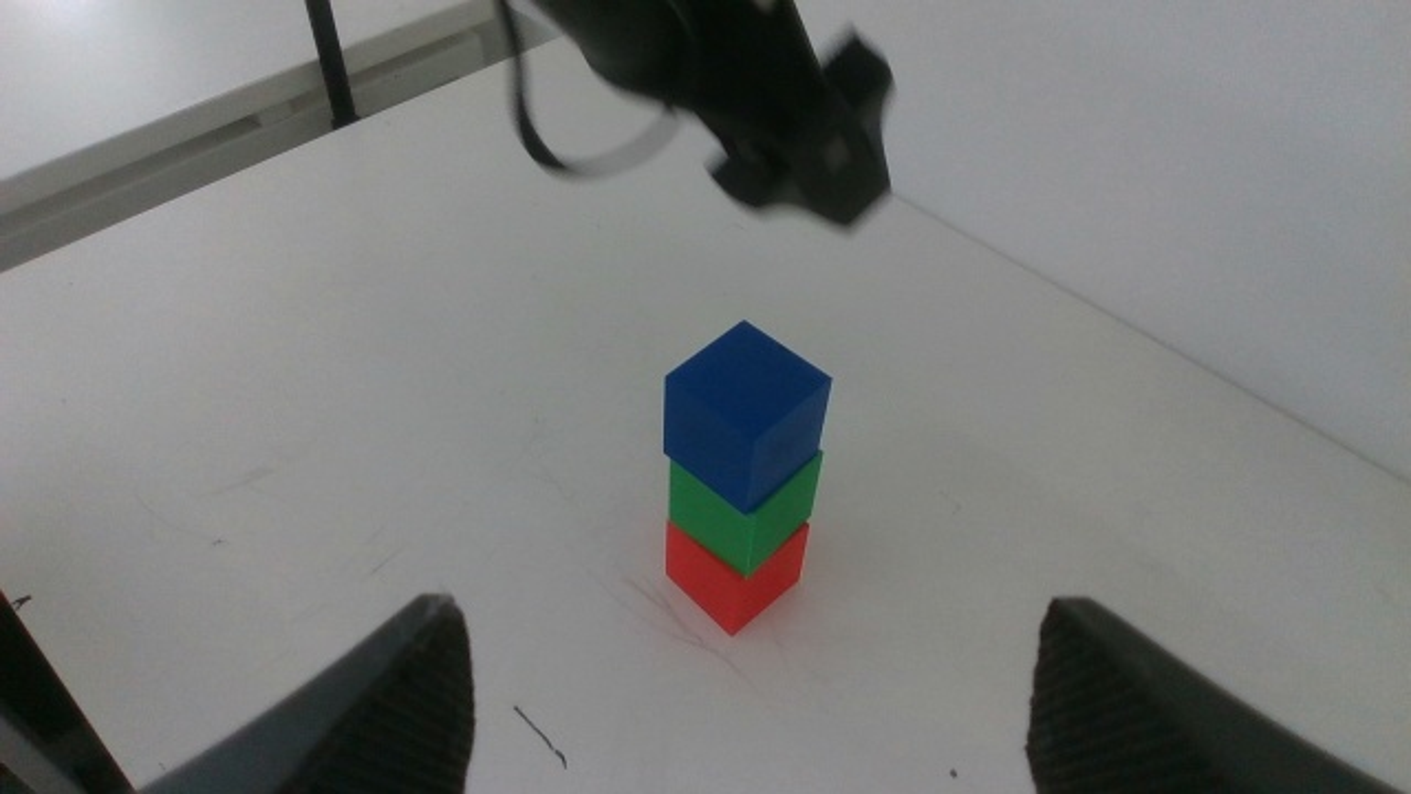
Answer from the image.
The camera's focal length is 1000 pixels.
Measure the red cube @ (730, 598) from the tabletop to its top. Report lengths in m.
0.047 m
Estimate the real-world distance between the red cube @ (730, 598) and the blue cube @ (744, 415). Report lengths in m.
0.125 m
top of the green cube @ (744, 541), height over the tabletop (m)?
0.100 m
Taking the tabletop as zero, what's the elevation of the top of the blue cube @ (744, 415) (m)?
0.156 m
